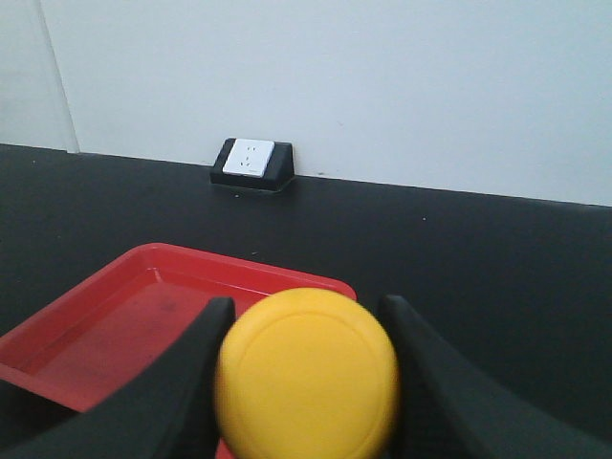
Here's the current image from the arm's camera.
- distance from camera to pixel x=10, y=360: 0.497 metres
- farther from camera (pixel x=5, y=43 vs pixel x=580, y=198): pixel x=5, y=43
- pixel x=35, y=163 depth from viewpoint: 1.117 metres
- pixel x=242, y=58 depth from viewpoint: 0.908 metres
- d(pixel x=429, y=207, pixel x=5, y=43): 1.028 metres
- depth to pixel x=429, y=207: 0.813 metres
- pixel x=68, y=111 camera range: 1.130 metres
